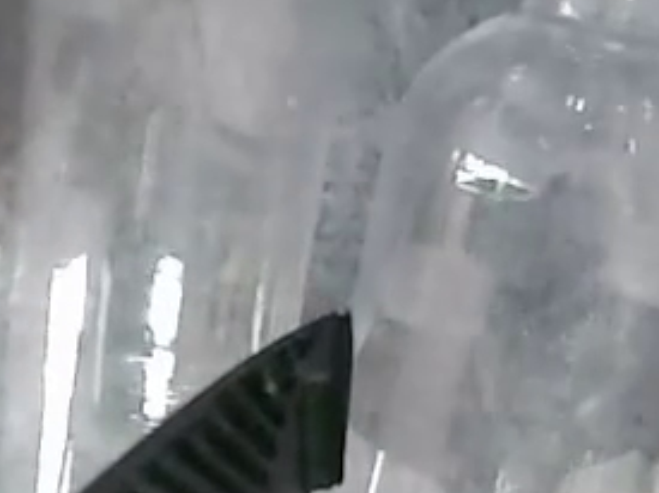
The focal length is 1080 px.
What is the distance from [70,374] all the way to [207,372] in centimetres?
1.9

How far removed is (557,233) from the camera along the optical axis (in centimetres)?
13.8

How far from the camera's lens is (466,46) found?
5.37 inches

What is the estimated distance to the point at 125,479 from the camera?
105 mm

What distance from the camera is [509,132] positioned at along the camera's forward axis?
13.6 centimetres

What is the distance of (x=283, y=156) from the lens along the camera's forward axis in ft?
0.473

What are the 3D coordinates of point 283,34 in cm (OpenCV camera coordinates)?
(-0.6, -2.7, 13.9)

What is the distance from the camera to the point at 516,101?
0.444 feet

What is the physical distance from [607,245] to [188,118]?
0.188ft

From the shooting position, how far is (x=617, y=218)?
138 mm

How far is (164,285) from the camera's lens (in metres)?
0.152

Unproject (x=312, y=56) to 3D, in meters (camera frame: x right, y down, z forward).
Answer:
(-0.002, -0.025, 0.140)

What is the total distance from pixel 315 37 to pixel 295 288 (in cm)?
3.4

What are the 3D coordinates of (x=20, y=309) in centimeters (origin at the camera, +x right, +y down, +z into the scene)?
(-4.2, 0.8, 15.6)

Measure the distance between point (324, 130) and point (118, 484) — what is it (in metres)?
0.056

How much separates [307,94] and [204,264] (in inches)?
1.09

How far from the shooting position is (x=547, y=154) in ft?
0.446

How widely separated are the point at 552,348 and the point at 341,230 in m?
0.032
